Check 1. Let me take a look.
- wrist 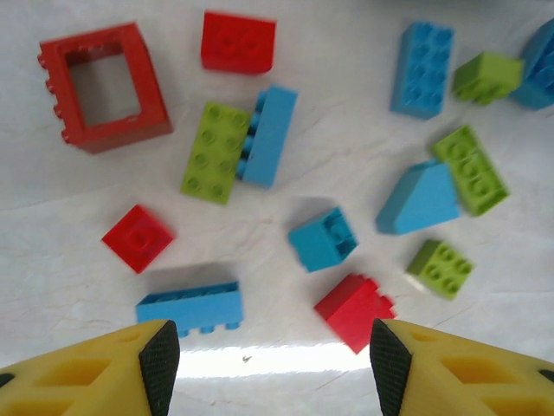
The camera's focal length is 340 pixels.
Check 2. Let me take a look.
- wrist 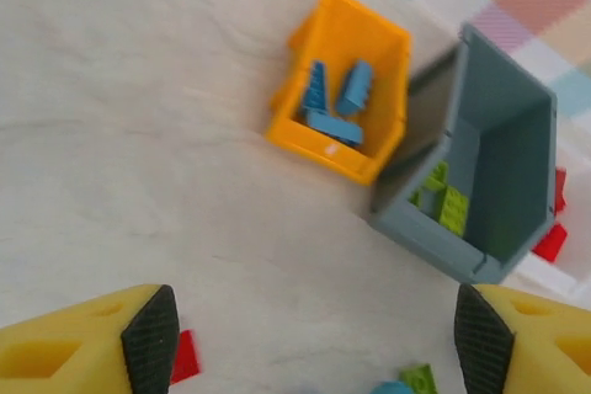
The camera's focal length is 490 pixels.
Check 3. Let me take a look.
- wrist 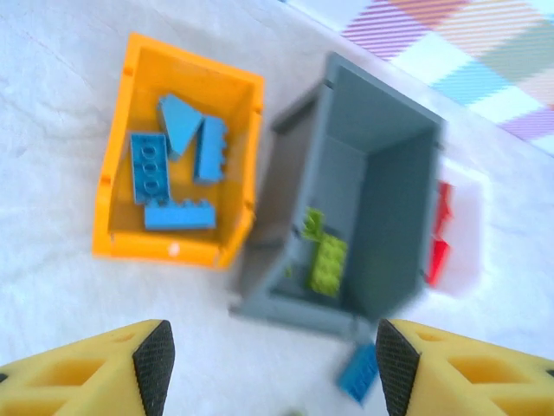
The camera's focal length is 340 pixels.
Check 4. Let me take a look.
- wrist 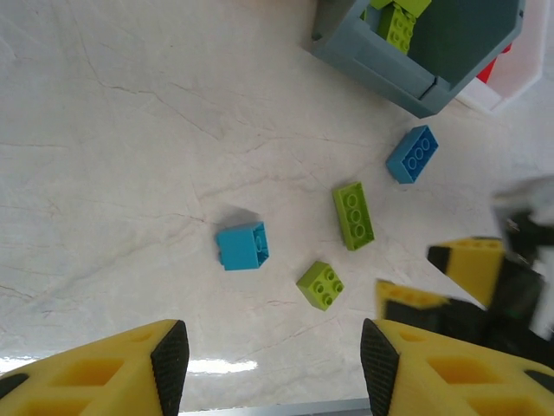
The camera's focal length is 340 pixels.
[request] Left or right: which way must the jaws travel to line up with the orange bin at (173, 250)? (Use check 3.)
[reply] Left.
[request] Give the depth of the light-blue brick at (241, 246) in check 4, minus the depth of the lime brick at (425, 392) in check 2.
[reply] -18.8 cm.
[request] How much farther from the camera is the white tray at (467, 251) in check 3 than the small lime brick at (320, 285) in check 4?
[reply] 12.8 cm.
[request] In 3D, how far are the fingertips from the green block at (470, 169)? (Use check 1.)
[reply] 23.1 cm.
